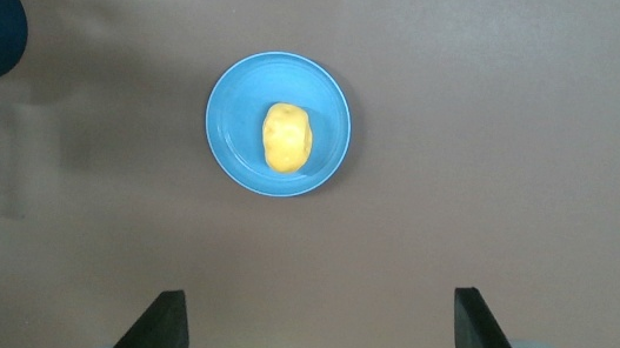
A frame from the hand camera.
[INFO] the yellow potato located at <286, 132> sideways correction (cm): left by 6.8
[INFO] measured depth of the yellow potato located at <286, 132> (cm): 58.1
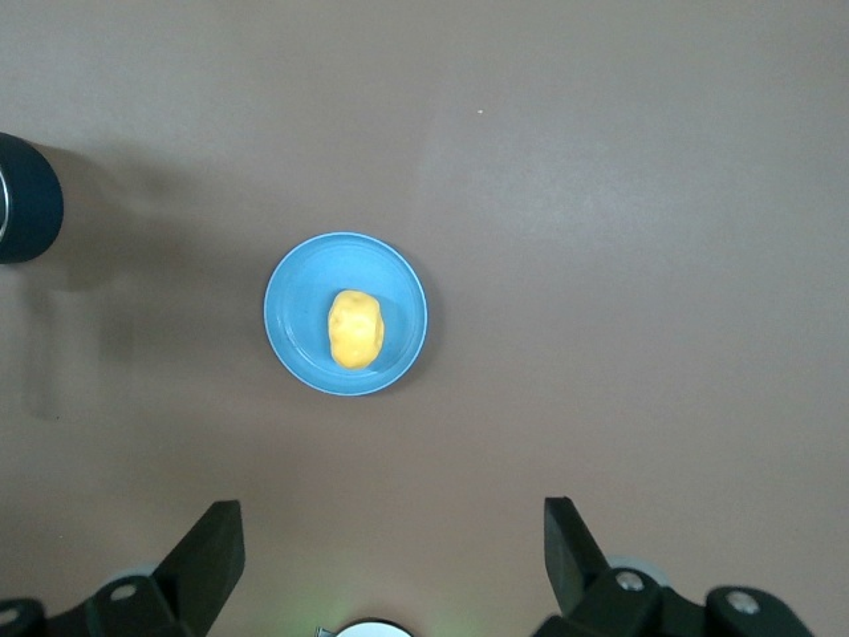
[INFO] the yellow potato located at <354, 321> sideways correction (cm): left by 6.8
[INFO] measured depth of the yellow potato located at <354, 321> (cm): 58.2
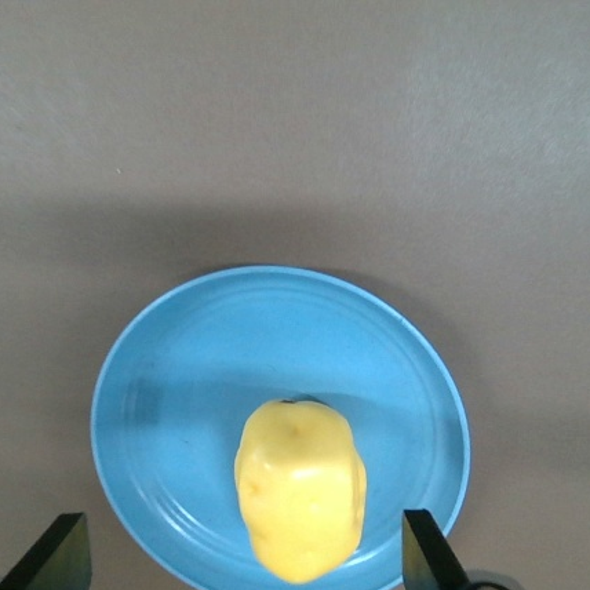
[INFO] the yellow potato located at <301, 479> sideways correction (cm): right by 2.0
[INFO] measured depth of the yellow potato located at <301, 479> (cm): 24.5
